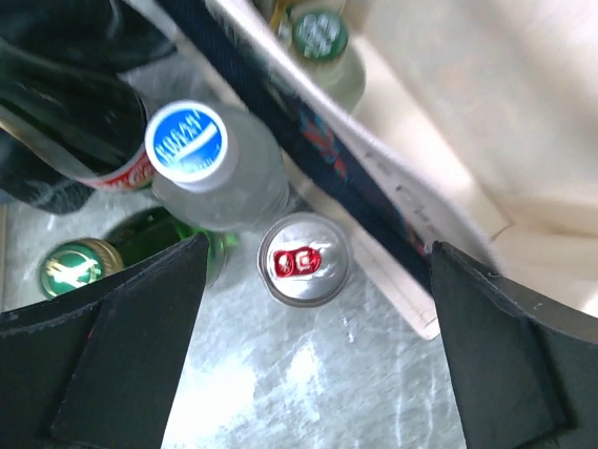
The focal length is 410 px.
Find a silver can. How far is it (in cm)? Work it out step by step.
Location: (305, 257)
Edges: (285, 218), (326, 301)
Apparent size = √((326 − 285)² + (301 − 218)²) = 93 px
Real size ≈ 5.0 cm
Distance from the camera = focal length × real size ÷ apparent size = 410 × 5.0 ÷ 93 = 22.0 cm
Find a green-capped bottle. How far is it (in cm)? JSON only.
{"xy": [321, 48], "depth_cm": 19.6}
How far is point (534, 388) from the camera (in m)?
0.071
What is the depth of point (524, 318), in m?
0.080
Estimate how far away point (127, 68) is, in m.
0.250
